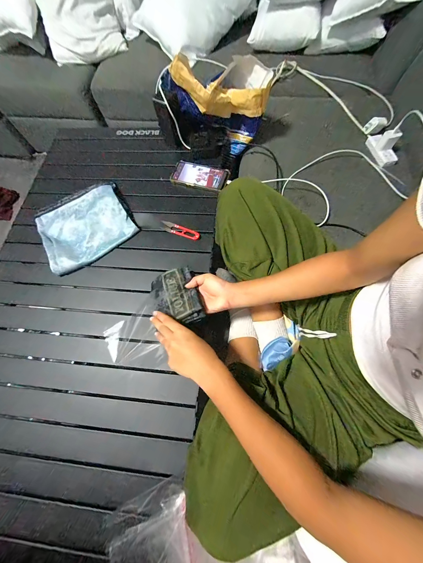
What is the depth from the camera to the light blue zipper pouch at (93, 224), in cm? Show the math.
Opposite edges: (43, 248), (129, 208)
Actual span across the view: about 25.7 cm
Apparent span = sqrt((129 - 43)^2 + (248 - 208)^2) = 95 px
Focal length: about 210 px
Depth = focal length * actual span / apparent span = 210 * 25.7 / 95 = 56.8 cm
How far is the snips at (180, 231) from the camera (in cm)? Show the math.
Opposite edges: (161, 224), (200, 237)
Actual span across the view: about 11.1 cm
Apparent span = sqrt((200 - 161)^2 + (237 - 224)^2) = 41 px
Depth = focal length * actual span / apparent span = 210 * 11.1 / 41 = 56.9 cm
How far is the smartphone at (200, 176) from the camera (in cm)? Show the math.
Opposite edges: (174, 171), (226, 182)
Actual span across the view: about 15.8 cm
Apparent span = sqrt((226 - 174)^2 + (182 - 171)^2) = 53 px
Depth = focal length * actual span / apparent span = 210 * 15.8 / 53 = 62.6 cm
